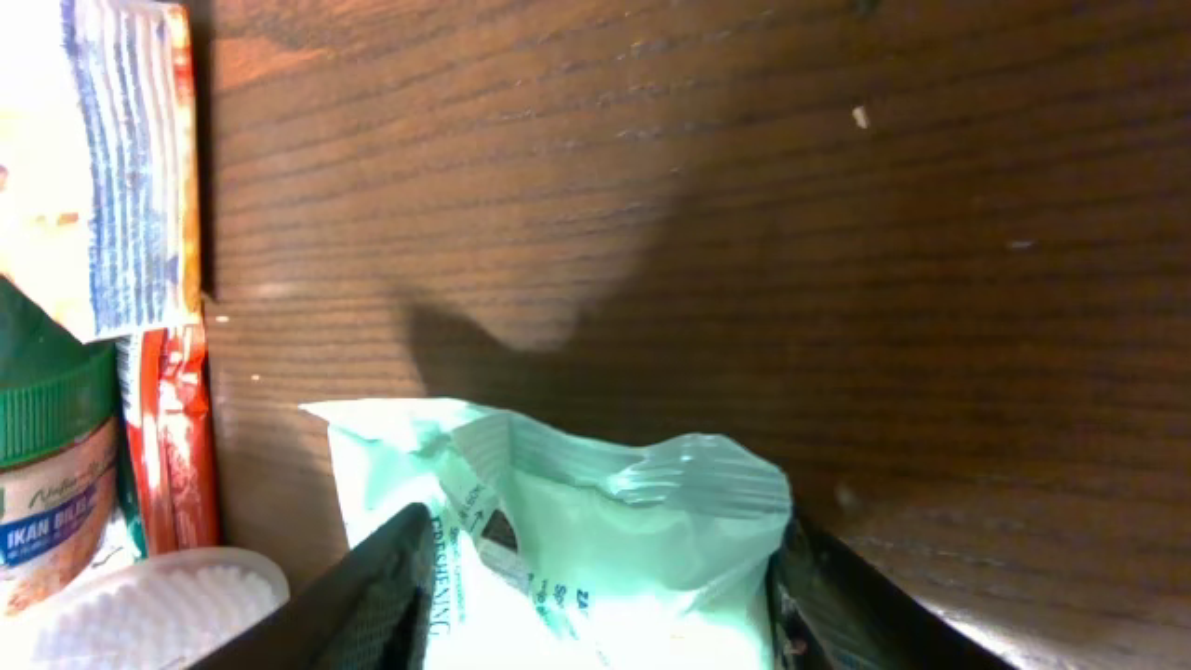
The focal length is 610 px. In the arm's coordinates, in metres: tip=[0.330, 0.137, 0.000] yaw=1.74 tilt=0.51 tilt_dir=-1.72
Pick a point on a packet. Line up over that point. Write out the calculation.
Packet: pixel (615, 583)
Spot straight below the gripper: (588, 554)
Error right in the picture ≈ 0.007 m
Error up in the picture ≈ 0.001 m
Picture right, in the arm's axes = (cos(yaw), sin(yaw)) = (cos(1.74), sin(1.74)) = (-0.168, 0.986)
Picture up, in the arm's axes = (-sin(yaw), cos(yaw)) = (-0.986, -0.168)
Move = error right * picture right + error up * picture up = 0.007 * (-0.168, 0.986) + 0.001 * (-0.986, -0.168) = (-0.002, 0.007) m
Target = tip + move = (0.330, 0.137) + (-0.002, 0.007) = (0.328, 0.144) m
Length of the move = sqrt((-0.002)^2 + 0.007^2) = 0.007 m
Lined up before the move (within 0.02 m)? 0.007 < 0.02, so yes
